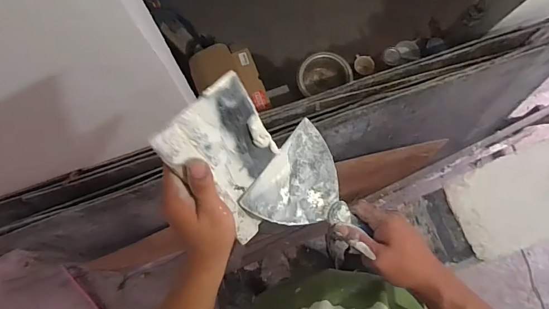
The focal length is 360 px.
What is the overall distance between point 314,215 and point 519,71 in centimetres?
155.7

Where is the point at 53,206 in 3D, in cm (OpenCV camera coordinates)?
(-74.9, 17.5, 122.9)

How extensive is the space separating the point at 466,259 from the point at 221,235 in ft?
4.631

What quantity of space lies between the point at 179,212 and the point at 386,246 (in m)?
0.247

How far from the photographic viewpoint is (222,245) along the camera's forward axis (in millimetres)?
403

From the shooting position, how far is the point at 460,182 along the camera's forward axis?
1530 millimetres

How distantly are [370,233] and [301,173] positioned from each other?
118 mm

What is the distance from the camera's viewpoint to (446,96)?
153.7 centimetres

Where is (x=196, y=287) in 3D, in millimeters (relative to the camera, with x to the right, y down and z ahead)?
(-88, 151, 413)

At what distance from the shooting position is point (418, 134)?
6.056 feet

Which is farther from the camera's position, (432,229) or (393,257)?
(432,229)

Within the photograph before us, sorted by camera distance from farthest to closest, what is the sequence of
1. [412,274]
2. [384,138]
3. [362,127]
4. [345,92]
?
[384,138], [362,127], [345,92], [412,274]

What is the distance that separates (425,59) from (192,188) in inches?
51.49

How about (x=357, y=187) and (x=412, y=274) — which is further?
(x=357, y=187)

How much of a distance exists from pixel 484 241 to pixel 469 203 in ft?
0.533

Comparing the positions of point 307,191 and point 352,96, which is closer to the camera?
point 307,191

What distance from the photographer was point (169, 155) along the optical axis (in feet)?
1.182

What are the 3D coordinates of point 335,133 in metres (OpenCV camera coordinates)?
(0.247, -0.085, 1.470)

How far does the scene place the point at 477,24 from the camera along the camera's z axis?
4.820ft

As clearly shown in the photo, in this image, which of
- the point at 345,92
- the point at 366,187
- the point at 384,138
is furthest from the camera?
the point at 366,187

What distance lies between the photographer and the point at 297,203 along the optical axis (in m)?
0.464

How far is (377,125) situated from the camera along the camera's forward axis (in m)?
1.648

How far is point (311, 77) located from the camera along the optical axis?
1.622 meters
